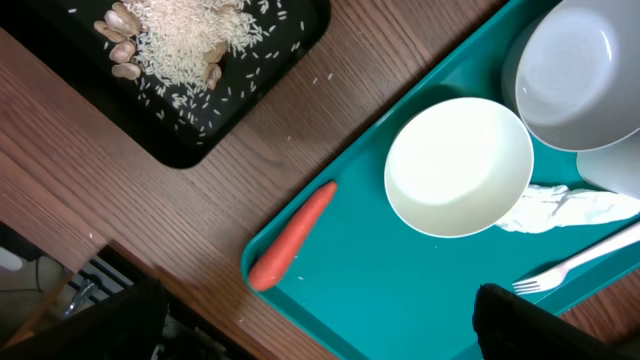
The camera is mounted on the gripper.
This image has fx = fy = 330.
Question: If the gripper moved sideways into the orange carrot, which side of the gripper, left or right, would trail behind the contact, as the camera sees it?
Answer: right

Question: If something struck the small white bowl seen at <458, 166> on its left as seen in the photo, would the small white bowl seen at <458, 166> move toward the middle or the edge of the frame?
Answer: the edge

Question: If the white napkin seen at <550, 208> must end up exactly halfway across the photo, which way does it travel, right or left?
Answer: left

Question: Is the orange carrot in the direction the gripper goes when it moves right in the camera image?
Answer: no

